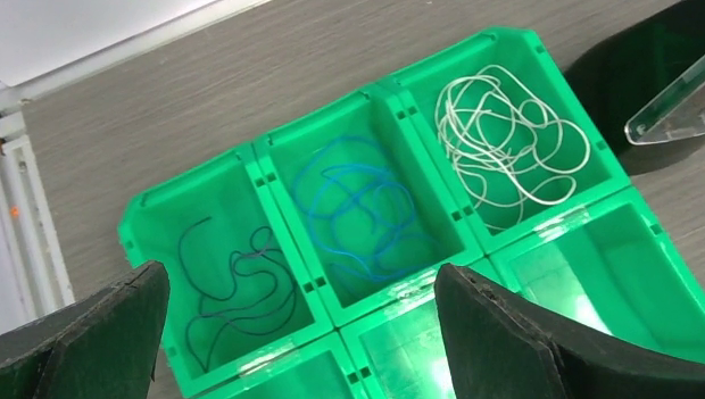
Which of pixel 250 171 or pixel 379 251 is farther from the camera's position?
pixel 379 251

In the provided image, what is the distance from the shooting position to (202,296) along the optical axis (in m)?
0.43

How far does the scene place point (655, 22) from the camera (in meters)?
0.36

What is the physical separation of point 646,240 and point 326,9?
0.35m

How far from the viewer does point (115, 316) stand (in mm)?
102

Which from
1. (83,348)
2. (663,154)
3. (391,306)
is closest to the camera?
(83,348)

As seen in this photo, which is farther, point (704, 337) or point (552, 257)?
point (552, 257)

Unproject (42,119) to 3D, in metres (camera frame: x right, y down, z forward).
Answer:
(-0.314, -0.081, 0.476)

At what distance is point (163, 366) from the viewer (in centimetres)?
42.2

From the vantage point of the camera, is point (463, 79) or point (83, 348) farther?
point (463, 79)

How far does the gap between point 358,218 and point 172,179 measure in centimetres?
17.0

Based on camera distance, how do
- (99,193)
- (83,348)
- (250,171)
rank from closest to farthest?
1. (83,348)
2. (250,171)
3. (99,193)

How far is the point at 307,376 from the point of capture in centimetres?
41.4

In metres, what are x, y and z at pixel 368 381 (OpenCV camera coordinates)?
(0.011, 0.128, 0.343)

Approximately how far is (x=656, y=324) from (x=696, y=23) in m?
0.23

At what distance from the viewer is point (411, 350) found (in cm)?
42.1

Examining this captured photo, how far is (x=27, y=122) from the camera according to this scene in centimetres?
47.6

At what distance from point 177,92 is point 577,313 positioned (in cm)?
41.9

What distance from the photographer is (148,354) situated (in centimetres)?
12.4

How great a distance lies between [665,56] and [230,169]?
0.33 m

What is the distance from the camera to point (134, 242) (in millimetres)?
367

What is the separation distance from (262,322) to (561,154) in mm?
286

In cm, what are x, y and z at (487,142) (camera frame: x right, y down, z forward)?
(12.1, -5.1, 45.7)
